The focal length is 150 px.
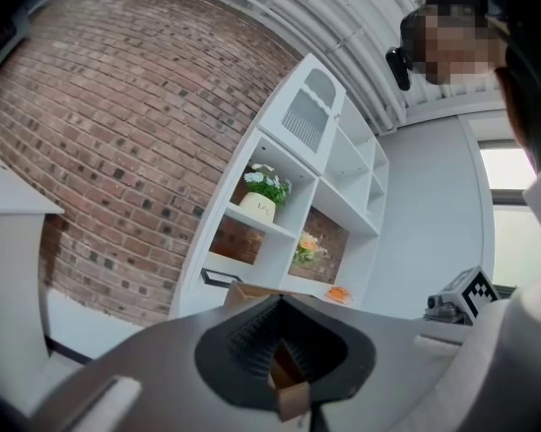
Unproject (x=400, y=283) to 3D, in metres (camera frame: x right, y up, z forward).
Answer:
(0.974, -0.507, 0.821)

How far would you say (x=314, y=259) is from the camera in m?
1.000

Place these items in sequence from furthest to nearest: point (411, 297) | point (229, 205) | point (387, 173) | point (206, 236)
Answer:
point (387, 173), point (411, 297), point (229, 205), point (206, 236)

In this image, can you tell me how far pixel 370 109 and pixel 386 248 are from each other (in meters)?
1.406

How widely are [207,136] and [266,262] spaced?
25.02 inches

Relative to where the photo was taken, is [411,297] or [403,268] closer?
[411,297]

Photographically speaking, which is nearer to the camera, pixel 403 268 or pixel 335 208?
pixel 335 208

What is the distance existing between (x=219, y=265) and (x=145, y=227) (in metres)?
0.350

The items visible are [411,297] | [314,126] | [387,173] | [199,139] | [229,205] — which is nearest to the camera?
[229,205]

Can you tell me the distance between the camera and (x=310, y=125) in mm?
530

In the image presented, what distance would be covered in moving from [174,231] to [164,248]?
8.6cm

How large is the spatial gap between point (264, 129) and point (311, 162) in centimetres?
20.7

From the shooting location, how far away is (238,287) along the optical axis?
199 millimetres

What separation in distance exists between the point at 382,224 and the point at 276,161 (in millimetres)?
1189

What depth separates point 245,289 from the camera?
0.226 meters

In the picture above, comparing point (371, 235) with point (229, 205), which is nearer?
point (229, 205)

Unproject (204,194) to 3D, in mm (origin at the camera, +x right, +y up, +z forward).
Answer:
(-298, 99, 645)

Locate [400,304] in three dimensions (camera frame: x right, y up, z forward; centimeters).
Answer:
(94.7, -64.7, 75.5)

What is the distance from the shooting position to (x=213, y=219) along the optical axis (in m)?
0.371

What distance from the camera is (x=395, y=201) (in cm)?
111.2

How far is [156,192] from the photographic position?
54.2cm

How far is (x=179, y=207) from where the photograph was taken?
0.592m

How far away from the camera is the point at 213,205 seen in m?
0.382
